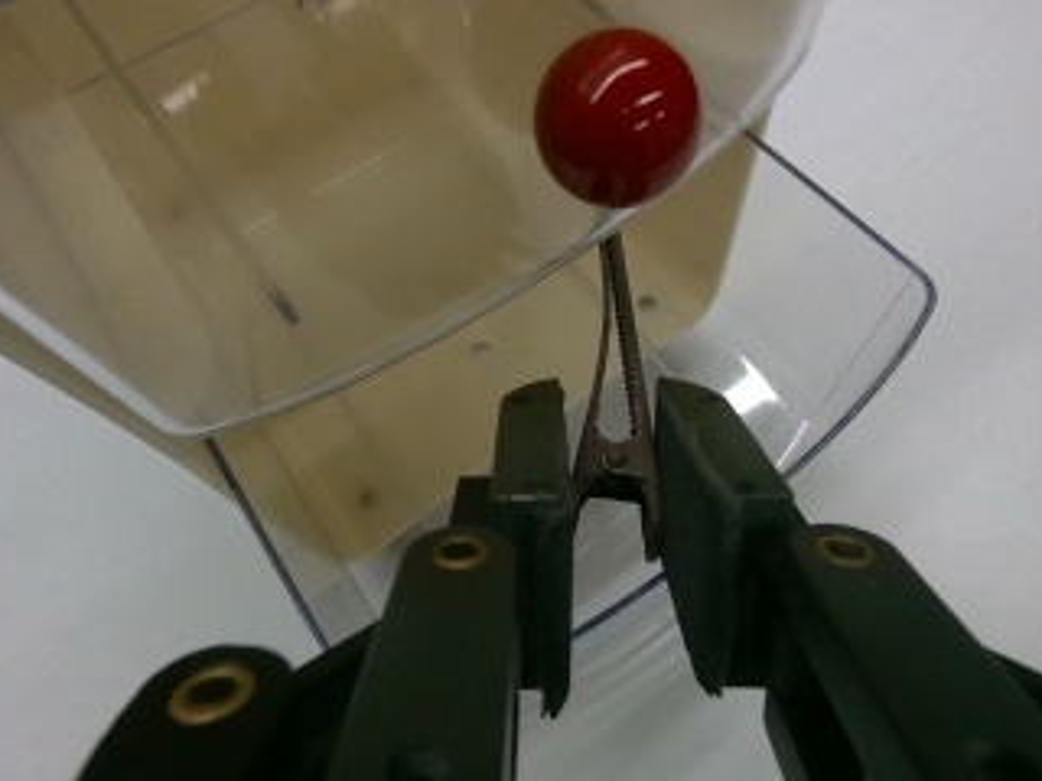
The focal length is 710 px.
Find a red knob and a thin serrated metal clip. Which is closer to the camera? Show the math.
Red knob: pixel (617, 112), depth ≈ 7.0 cm
Thin serrated metal clip: pixel (617, 457), depth ≈ 10.2 cm
Depths: 7.0 < 10.2
Closer to the camera: red knob
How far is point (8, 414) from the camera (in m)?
0.220
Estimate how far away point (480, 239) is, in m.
0.219
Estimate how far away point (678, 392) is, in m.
0.102
